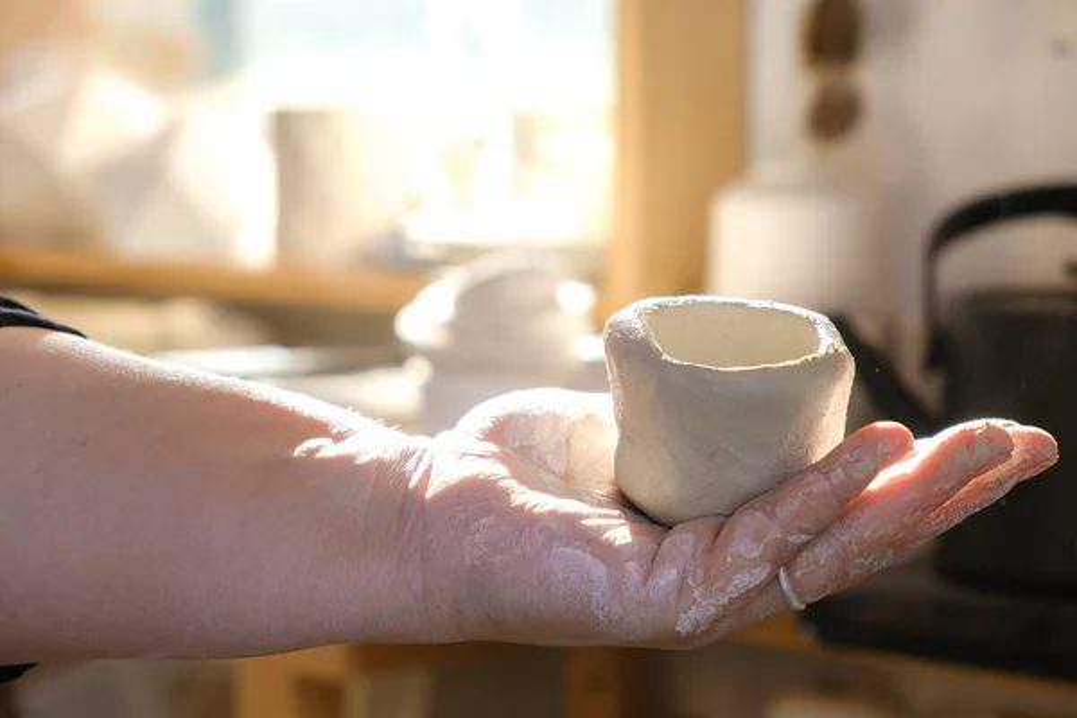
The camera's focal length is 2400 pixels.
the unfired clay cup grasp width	64 mm
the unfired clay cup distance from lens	613 mm
